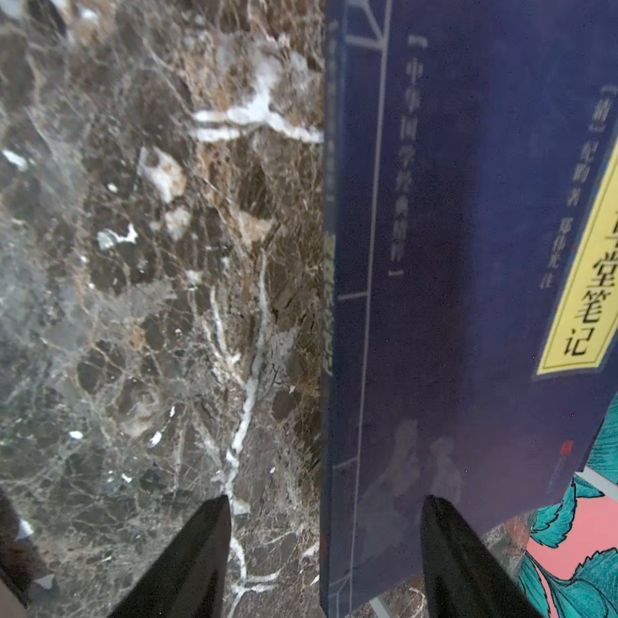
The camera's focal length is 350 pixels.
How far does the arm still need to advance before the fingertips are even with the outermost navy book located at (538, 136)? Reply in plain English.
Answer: Along the gripper's pointing direction, the outermost navy book located at (538, 136) lies ahead of the fingertips by 0.041 m.
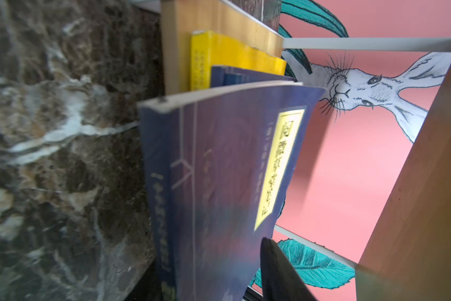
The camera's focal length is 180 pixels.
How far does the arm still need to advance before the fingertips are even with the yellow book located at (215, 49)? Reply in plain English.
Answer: Along the gripper's pointing direction, the yellow book located at (215, 49) lies ahead of the fingertips by 0.049 m.
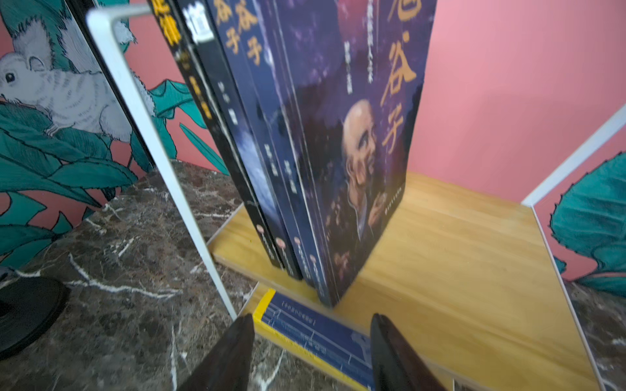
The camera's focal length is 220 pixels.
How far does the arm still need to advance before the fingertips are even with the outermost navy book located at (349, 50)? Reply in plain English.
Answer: Along the gripper's pointing direction, the outermost navy book located at (349, 50) lies ahead of the fingertips by 0.064 m.
